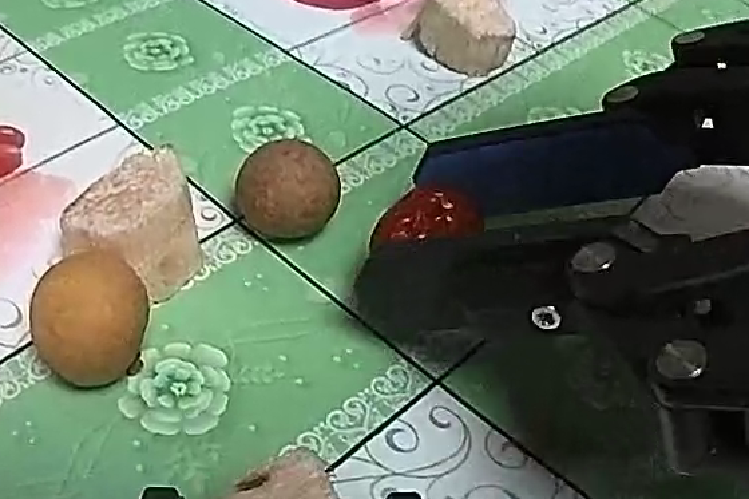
Which way should a virtual pan shift the view, right or left, so that the tan round fruit near column 90, row 304 drifts toward the centre? Return JSON. Answer: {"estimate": "left"}
Sorting the image centre and the tan round fruit near column 90, row 304 by x descending, which comes first, the object or the centre? Return JSON. Answer: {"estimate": "the centre"}
